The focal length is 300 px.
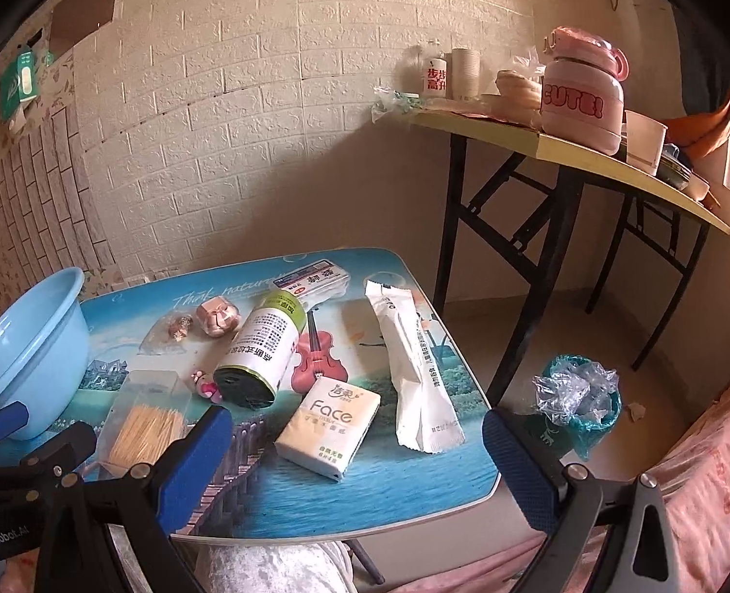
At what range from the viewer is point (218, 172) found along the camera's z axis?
0.682m

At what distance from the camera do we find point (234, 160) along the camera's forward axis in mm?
674

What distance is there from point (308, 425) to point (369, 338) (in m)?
0.117

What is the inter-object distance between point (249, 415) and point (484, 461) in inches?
6.85

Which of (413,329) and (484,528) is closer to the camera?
(413,329)

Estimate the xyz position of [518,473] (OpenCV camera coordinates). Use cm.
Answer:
(4.7, 5.1, 6.8)

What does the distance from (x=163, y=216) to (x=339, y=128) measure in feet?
1.824

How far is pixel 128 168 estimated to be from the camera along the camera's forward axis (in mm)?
589

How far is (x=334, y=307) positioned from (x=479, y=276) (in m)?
0.865

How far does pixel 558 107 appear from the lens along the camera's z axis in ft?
0.741

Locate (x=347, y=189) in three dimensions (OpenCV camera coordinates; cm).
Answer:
(-4.7, -29.8, 78.4)

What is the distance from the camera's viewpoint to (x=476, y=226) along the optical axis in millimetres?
631

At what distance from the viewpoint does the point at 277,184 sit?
73.9cm

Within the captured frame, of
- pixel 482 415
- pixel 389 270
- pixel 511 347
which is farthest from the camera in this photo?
pixel 511 347

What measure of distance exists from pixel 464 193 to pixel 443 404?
2.443 feet

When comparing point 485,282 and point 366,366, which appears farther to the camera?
point 485,282

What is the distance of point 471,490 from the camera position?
0.489 ft

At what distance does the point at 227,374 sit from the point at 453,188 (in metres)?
0.699

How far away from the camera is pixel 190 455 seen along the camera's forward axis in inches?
2.61

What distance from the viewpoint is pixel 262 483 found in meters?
0.155

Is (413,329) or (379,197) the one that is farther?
(379,197)

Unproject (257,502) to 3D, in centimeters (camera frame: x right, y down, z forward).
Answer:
(-6.7, 12.7, 14.3)

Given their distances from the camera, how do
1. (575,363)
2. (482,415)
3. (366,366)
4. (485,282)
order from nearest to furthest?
(482,415) < (366,366) < (575,363) < (485,282)
